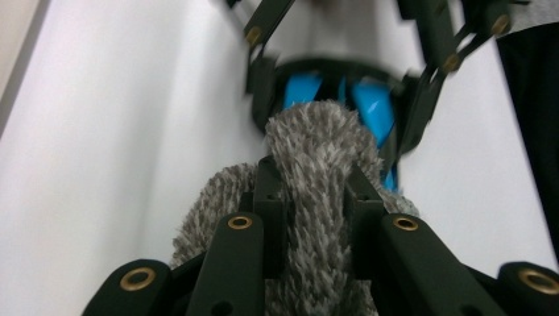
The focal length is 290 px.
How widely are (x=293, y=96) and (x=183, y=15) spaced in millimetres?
108

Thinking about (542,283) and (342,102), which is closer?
(542,283)

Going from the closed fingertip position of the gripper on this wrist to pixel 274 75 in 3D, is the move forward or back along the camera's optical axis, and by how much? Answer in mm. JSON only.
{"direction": "forward", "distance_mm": 24}

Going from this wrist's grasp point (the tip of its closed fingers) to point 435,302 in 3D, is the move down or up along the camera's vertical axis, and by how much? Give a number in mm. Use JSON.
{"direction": "down", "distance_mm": 17}

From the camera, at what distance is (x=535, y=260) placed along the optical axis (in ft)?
0.491

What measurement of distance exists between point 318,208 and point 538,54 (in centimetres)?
35.3

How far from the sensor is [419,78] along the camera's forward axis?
0.134 metres

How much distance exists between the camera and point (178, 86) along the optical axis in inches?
6.79

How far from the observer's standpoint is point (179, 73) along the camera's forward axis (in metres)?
0.175

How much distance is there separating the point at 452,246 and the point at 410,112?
3.00 inches

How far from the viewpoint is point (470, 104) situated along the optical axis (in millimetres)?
177

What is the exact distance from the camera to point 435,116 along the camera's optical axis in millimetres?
174

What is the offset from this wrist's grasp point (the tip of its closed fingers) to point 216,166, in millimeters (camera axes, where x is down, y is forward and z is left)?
(-3, 45, 44)

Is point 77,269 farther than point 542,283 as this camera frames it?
Yes

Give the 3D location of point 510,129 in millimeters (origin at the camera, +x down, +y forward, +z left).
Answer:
(-17, 173, -141)

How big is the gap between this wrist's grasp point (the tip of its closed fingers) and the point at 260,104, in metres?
0.045

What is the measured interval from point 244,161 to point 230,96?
1.64 inches

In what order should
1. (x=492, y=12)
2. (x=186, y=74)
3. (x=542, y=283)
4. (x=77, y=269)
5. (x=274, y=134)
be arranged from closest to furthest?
(x=542, y=283) → (x=274, y=134) → (x=492, y=12) → (x=77, y=269) → (x=186, y=74)

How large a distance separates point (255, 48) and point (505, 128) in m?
0.158

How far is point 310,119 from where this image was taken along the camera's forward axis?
0.089m

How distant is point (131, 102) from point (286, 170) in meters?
0.129

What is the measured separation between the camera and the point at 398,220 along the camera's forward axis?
0.071 metres

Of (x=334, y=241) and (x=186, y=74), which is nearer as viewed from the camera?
(x=334, y=241)

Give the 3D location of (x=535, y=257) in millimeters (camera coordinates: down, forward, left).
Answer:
(52, 150, -135)

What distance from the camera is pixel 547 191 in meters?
0.220

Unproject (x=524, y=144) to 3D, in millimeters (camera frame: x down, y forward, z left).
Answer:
(-12, 242, -208)

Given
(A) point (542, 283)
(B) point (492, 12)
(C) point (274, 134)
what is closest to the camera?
(A) point (542, 283)
